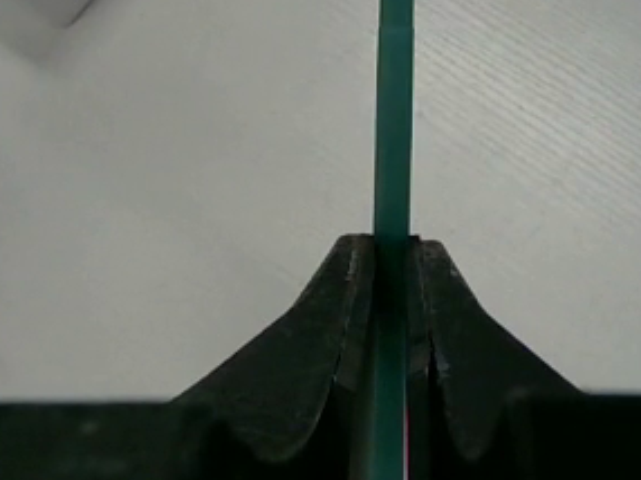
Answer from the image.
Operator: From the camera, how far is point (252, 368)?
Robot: approximately 91 millimetres
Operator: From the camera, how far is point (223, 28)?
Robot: approximately 465 millimetres
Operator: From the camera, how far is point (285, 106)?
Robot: approximately 445 millimetres
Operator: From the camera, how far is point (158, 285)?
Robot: approximately 449 millimetres
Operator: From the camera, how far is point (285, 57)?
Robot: approximately 450 millimetres
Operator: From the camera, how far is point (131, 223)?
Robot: approximately 460 millimetres
